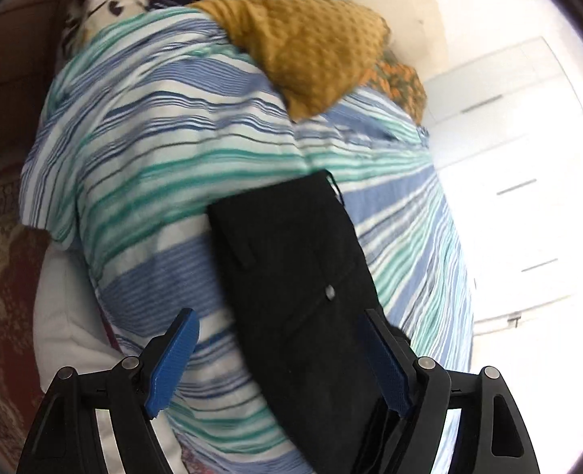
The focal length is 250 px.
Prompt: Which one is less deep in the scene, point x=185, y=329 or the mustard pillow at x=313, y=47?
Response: point x=185, y=329

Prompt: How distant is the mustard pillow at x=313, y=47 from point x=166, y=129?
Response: approx. 8.2 inches

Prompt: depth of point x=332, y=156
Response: approx. 13.2 inches

